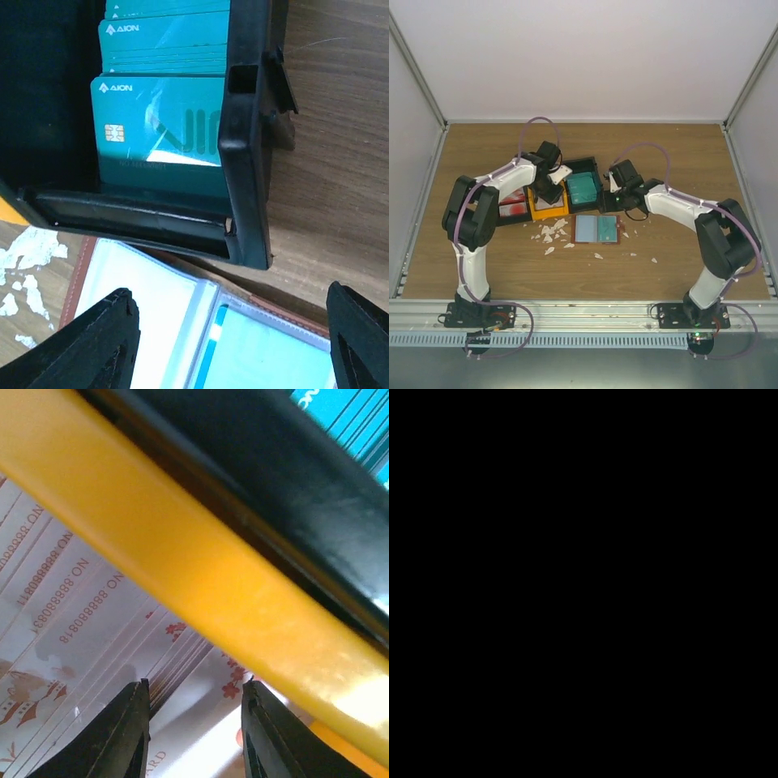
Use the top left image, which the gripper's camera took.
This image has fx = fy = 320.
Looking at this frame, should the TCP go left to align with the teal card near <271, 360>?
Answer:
No.
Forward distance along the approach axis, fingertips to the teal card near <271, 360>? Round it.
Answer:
Estimated 0.02 meters.
